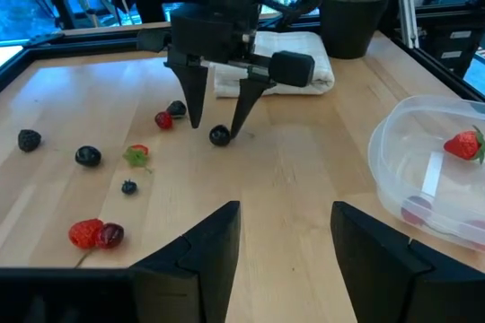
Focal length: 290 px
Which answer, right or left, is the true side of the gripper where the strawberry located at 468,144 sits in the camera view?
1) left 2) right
2)
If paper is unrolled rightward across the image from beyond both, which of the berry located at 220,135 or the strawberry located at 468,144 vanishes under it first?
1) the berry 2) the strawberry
1)
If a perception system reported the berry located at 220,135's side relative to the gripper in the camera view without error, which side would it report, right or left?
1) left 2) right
1)
